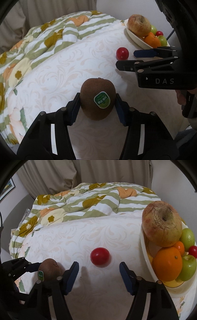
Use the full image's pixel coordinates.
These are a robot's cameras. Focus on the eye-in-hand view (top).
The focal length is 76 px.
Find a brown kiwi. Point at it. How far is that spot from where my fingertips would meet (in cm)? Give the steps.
Where the fingertips would meet: pixel (97, 94), depth ≈ 13.1 cm
Brown kiwi: pixel (97, 98), depth ≈ 8.8 cm
Ahead = object depth − fingertip depth = 8.8 − 13.1 = -4.3 cm
Right of the fingertips ≈ -0.1 cm
Down from the fingertips ≈ -0.7 cm
Total distance = √(ahead² + right² + down²) = √((-4.3)² + (-0.1)² + (-0.7)²) = 4.4 cm
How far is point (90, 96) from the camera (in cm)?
9.0
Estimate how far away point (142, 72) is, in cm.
7.0
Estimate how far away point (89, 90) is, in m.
0.094
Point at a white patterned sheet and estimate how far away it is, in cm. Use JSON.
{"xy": [69, 61], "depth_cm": 16.1}
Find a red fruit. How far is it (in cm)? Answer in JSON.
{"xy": [122, 53], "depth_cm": 14.6}
